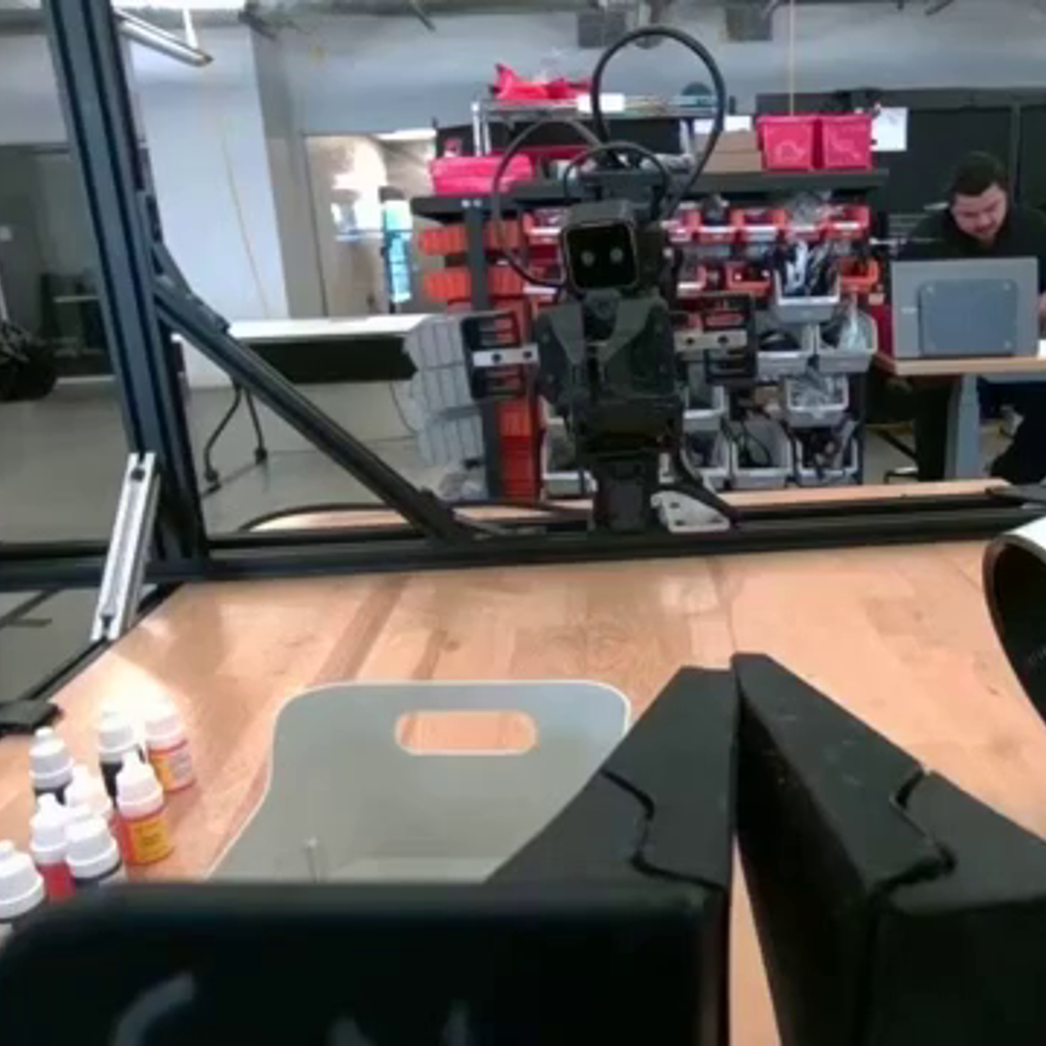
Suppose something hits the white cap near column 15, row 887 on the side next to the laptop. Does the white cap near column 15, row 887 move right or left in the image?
left
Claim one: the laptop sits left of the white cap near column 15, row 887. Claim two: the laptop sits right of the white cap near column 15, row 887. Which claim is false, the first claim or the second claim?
the first claim
